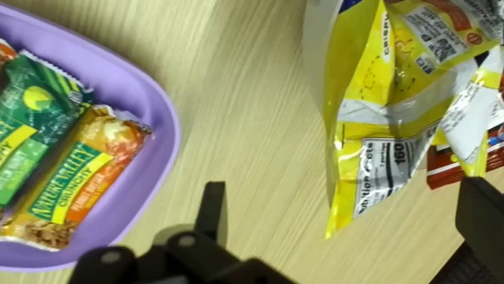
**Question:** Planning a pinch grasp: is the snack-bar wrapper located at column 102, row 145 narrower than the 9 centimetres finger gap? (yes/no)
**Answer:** yes

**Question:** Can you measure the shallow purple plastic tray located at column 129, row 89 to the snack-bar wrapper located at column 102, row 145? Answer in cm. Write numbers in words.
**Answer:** four centimetres

